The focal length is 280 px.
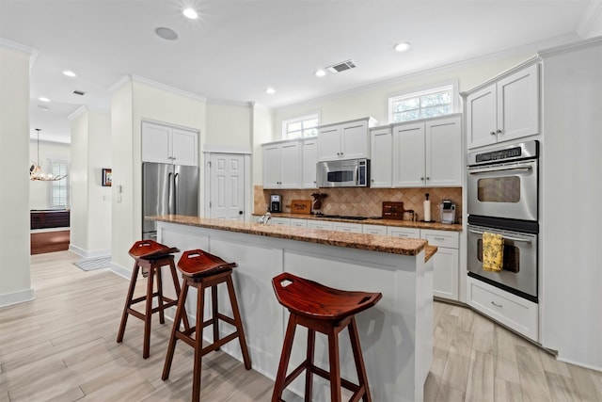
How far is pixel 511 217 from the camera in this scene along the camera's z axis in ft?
8.45

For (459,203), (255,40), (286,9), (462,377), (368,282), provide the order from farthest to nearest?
(459,203) → (255,40) → (286,9) → (462,377) → (368,282)

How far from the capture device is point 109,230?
588 cm

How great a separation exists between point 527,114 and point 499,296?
170 cm

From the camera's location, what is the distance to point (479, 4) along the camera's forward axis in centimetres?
252

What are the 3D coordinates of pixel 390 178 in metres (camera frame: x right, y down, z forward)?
(1.28, -0.32, 3.97)

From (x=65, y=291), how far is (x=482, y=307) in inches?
200

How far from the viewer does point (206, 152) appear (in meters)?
4.98

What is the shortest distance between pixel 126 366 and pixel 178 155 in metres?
3.32

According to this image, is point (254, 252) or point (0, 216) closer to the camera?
point (254, 252)

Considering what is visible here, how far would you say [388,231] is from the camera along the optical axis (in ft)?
12.0

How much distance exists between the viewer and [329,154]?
4.54m

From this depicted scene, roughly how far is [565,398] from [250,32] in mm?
3984

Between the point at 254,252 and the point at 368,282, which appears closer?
the point at 368,282

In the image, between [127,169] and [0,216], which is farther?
[127,169]

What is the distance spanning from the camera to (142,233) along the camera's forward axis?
4184mm

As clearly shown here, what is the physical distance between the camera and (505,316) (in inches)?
104

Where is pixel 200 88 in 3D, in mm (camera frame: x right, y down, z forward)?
(-1637, -1845, 4562)

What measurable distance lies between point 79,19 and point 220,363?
3.45 meters

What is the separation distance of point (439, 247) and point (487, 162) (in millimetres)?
1097

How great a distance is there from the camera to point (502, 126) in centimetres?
267

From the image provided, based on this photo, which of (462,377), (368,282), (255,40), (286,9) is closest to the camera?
(368,282)

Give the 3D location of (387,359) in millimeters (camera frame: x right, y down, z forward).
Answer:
(456, 837, 1479)
